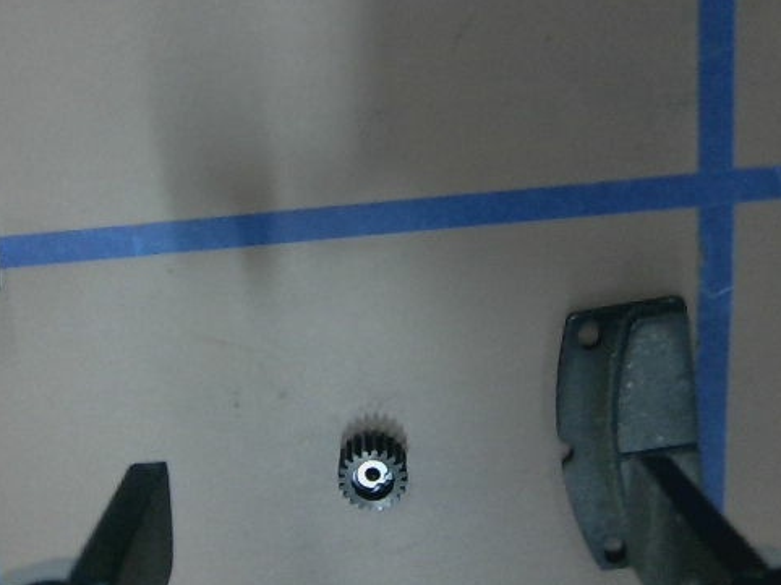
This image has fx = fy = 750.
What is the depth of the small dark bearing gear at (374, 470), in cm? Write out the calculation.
True span ≈ 2.1 cm
Opposite edges: (339, 470), (405, 470)
Span in pixels = 405 − 339 = 66 px
Distance = focal length × true span ÷ span in pixels = 750 × 2.1 ÷ 66 = 23.9 cm
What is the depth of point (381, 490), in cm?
24.1
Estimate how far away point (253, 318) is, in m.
0.230
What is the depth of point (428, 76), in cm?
21.3
